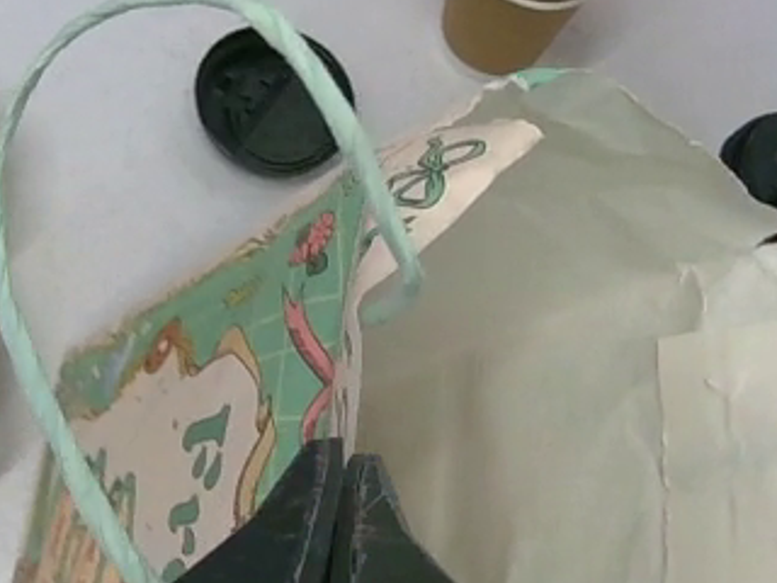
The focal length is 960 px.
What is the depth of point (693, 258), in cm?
27.6
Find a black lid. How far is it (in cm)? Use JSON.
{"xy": [261, 117], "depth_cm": 54.8}
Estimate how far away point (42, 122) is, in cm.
53.1
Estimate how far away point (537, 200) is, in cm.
28.2
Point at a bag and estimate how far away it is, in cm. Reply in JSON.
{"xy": [605, 409], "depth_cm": 28.4}
